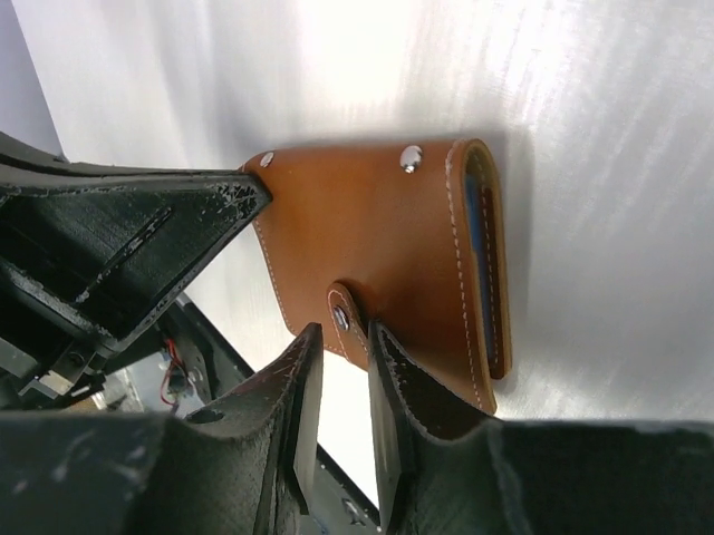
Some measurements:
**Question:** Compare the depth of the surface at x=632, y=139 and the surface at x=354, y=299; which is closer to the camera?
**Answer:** surface at x=632, y=139

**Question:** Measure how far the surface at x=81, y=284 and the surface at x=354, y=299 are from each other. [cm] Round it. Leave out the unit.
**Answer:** 10

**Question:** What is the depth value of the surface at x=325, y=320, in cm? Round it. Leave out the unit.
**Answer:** 17

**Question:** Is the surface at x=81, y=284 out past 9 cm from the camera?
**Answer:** yes

